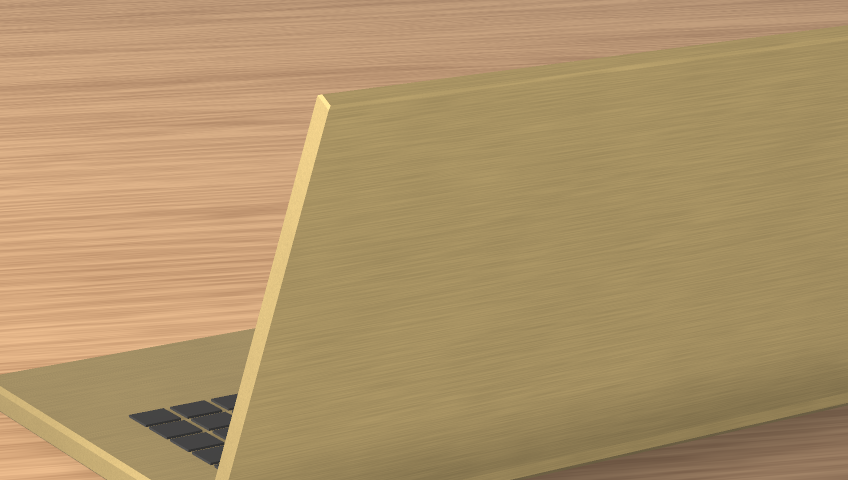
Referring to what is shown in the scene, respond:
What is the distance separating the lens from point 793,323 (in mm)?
1055

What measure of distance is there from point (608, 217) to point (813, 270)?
0.126 m

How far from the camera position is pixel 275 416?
928 millimetres

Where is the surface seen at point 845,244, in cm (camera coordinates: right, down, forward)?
(16.7, 0.2, 103.5)

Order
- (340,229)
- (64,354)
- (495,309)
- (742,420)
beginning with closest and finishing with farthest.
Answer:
(340,229)
(495,309)
(742,420)
(64,354)

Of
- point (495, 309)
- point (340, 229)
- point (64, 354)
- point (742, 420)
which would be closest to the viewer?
point (340, 229)

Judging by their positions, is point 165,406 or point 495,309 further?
point 165,406

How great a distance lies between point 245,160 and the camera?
1.606 m

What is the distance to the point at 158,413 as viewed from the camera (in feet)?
3.538

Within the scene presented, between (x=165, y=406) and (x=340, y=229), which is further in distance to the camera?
(x=165, y=406)

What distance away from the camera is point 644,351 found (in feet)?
3.331

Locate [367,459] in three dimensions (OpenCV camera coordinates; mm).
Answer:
(-21, 82, 972)

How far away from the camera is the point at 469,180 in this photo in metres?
0.895

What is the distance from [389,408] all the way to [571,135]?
0.420 ft

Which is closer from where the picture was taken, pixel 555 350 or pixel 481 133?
pixel 481 133

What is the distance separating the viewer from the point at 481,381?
3.200ft

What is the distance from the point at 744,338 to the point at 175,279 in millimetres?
387

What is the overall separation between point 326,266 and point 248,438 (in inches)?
3.13

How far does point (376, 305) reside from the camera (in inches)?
36.02

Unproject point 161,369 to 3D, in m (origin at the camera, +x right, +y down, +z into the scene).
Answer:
(-0.115, 0.057, 1.142)

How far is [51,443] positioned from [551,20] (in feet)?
3.546

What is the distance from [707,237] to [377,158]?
0.573 ft

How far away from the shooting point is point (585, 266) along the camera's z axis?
37.80 inches
